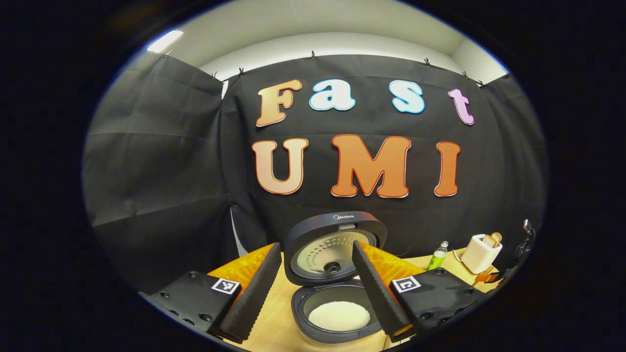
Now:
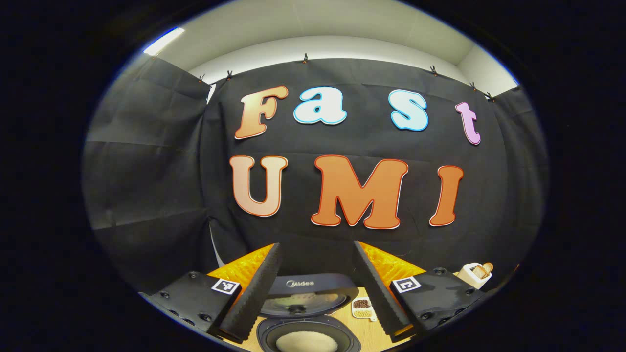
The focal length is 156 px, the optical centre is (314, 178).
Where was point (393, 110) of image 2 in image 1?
[394, 97]
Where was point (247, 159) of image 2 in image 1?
[269, 143]
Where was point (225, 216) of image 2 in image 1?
[246, 201]
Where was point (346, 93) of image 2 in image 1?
[353, 84]
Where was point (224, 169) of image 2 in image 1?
[245, 156]
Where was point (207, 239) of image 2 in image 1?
[228, 225]
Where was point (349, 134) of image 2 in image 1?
[359, 117]
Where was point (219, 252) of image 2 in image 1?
[239, 237]
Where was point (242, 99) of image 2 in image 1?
[259, 93]
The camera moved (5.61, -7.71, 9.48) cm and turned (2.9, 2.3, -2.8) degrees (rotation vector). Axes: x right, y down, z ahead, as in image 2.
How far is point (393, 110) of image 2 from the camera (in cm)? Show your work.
Same point in image 1: (394, 97)
Lens distortion: too large to triangulate
Depth: about 50.2 cm
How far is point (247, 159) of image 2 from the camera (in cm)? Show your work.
Same point in image 1: (269, 143)
Lens distortion: too large to triangulate
Depth: about 67.0 cm
